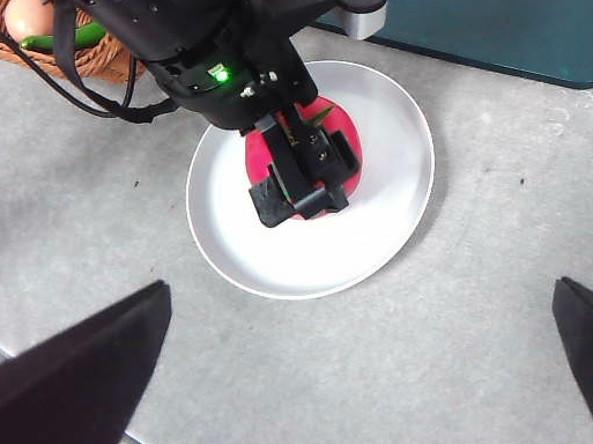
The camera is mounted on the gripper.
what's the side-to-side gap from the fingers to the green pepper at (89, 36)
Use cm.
left 24
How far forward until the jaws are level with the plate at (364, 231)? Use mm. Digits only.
215
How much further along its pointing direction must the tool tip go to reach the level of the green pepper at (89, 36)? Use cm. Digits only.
37
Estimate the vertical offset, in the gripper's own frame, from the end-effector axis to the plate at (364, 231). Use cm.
down 10
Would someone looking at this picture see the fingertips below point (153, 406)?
no
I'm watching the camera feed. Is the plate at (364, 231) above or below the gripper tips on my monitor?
above
